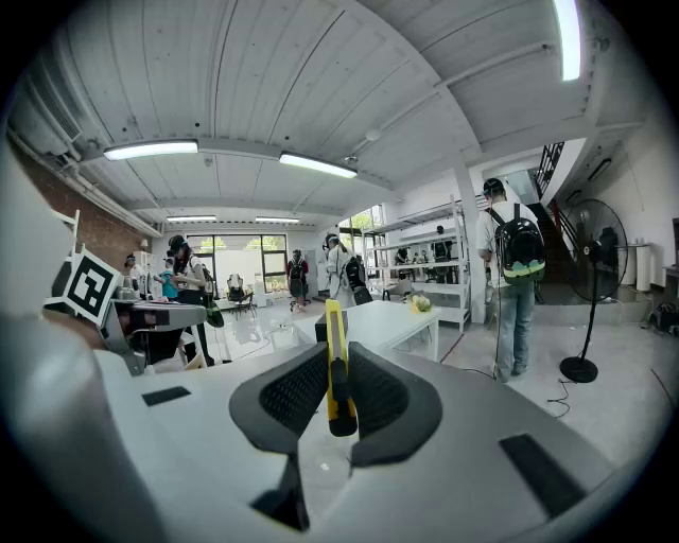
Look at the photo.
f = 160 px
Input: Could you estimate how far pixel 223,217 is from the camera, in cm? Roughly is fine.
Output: 420 cm or so.
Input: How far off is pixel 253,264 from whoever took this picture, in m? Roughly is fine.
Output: Approximately 5.31 m.
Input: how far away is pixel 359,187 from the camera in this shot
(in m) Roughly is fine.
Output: It's roughly 3.41 m from the lens.
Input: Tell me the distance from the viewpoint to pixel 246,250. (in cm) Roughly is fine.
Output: The depth is 521 cm.
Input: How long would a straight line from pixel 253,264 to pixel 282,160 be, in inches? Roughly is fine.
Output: Looks like 177 in.
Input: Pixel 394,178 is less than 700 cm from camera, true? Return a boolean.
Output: True
